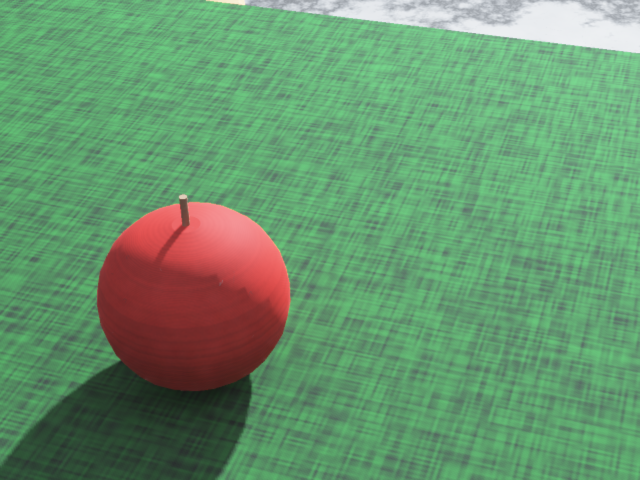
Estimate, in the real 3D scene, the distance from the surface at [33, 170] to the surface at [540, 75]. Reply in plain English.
The distance of the surface at [33, 170] from the surface at [540, 75] is about 24.0 cm.
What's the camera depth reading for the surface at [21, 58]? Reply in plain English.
From the lens, the surface at [21, 58] is about 56.7 cm away.
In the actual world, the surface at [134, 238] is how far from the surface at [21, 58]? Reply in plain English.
The surface at [21, 58] lies at a distance from the surface at [134, 238] of about 25.4 cm.
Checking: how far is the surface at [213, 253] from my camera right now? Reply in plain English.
The range from the camera to the surface at [213, 253] is 34.0 cm.
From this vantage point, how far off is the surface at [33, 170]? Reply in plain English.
From the look of it, the surface at [33, 170] is 48.2 cm from the camera.
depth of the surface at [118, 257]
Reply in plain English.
The distance from the camera to the surface at [118, 257] is 34.7 cm.
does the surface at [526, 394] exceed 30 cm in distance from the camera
Yep
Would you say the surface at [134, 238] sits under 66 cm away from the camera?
Yep
